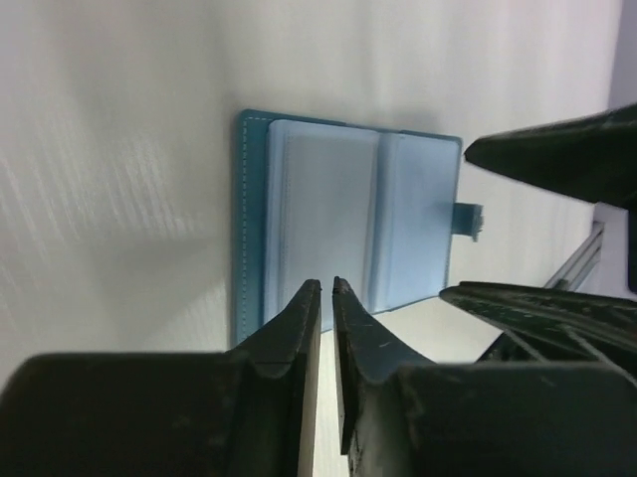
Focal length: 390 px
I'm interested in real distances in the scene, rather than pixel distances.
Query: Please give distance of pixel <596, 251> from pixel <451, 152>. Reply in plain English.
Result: Straight-line distance, pixel <596, 251> to pixel <451, 152>: 57.6 centimetres.
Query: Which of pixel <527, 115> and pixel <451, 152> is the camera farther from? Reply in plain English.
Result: Of pixel <527, 115> and pixel <451, 152>, the more distant from the viewpoint is pixel <527, 115>.
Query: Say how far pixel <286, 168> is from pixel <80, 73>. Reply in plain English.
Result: Taking depth into account, pixel <286, 168> and pixel <80, 73> are 7.9 centimetres apart.
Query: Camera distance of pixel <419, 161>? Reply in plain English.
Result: The depth of pixel <419, 161> is 21.5 centimetres.
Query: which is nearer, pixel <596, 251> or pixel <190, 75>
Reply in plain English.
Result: For pixel <596, 251> versus pixel <190, 75>, closer to the camera is pixel <190, 75>.
